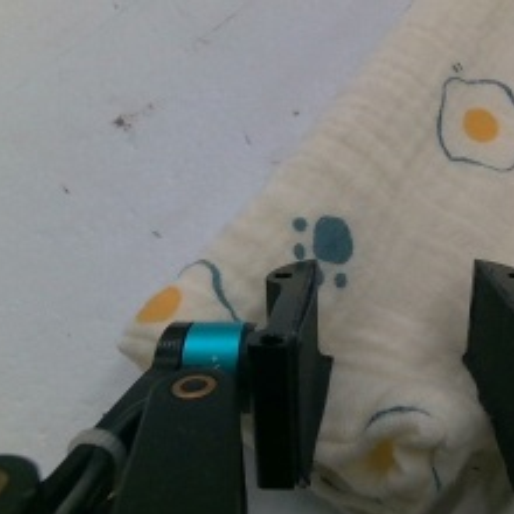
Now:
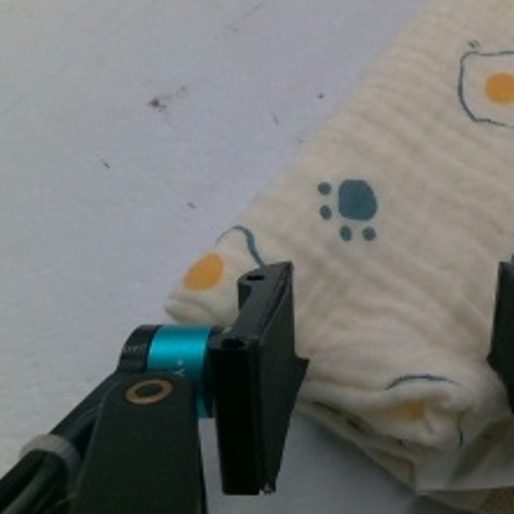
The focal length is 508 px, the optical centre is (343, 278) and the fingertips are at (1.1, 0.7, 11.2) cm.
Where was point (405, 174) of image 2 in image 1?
[382, 214]
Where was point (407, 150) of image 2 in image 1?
[385, 186]
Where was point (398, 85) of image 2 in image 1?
[379, 106]
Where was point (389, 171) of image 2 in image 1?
[366, 210]
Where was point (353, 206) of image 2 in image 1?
[329, 248]
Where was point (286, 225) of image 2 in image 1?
[256, 263]
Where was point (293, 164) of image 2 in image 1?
[266, 192]
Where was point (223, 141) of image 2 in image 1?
[191, 163]
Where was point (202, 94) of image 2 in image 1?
[170, 112]
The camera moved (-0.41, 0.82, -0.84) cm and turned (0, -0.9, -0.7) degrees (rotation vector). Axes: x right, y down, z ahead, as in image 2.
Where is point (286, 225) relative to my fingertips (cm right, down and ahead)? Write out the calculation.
Match in image 1: (256, 263)
Lens distortion: small
Corrected for the turn = (256, 263) rotated by (0, 0.9, 0.7) degrees = (264, 262)
Shift in y = 262 − 225 = 37 px
Pixels from centre = 262 − 278 = -16 px
Depth = (focal length × move down − pixels from centre × move ahead) ÷ shift = (508 × 0.82 − (-16) × (-0.84)) ÷ 37 = (416.56 − 13.44) ÷ 37 = 403.12 ÷ 37 = 10.9 cm
Right of the camera = (x − centre x) × depth ÷ focal length = (286 − 343) × 10.9 ÷ 508 = -1.2 cm
Down from the camera = (y − centre y) × depth ÷ focal length = (225 − 278) × 10.9 ÷ 508 = -1.1 cm
Offset = (right, down, depth) − fingertips = (-1.2, -1.1, 10.9) − (1.1, 0.7, 11.2) = (-2.3, -1.8, -0.3) cm
Between the fingers? no
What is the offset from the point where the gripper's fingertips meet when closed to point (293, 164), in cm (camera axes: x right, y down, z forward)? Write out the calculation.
Match in image 1: (266, 192)
Lens distortion: small
Corrected for the turn = (266, 192) rotated by (0, 0.9, 0.7) degrees = (275, 191)
Shift in y = 191 − 164 = 27 px
Pixels from centre = 191 − 278 = -87 px
Depth = (focal length × move down − pixels from centre × move ahead) ÷ shift = (508 × 0.82 − (-87) × (-0.84)) ÷ 27 = (416.56 − 73.08) ÷ 27 = 343.48 ÷ 27 = 12.7 cm
Right of the camera = (x − centre x) × depth ÷ focal length = (293 − 343) × 12.7 ÷ 508 = -1.2 cm
Down from the camera = (y − centre y) × depth ÷ focal length = (164 − 278) × 12.7 ÷ 508 = -2.9 cm
Offset = (right, down, depth) − fingertips = (-1.2, -2.9, 12.7) − (1.1, 0.7, 11.2) = (-2.3, -3.6, 1.5) cm
Between the fingers? no
